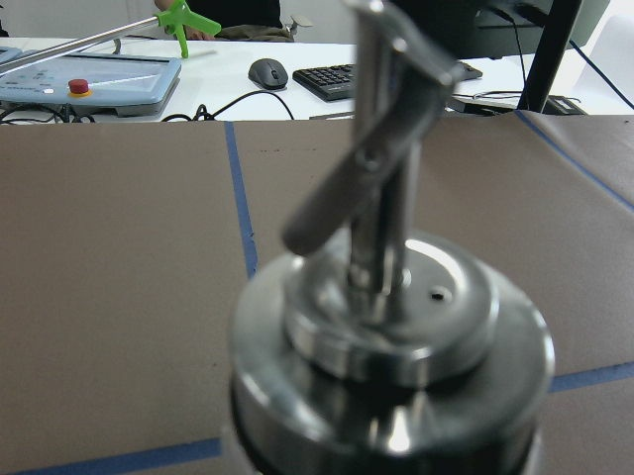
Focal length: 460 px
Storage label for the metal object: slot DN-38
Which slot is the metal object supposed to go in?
It should go in slot DN-38.
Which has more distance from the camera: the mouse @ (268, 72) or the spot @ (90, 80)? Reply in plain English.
It's the mouse.
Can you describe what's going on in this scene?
A blurry, shiny metal object with an upright post fills the foreground, over a brown surface marked with blue lines. Behind it is a white desk with computer gear and cables, plus a pole with a bright green end. Part of a person is visible at the top edge.
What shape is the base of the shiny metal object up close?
Round, with stepped tiers
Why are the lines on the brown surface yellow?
The lines on the brown surface are actually blue, not yellow.
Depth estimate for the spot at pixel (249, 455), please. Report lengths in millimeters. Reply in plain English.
It's roughly 137 millimeters from the lens.
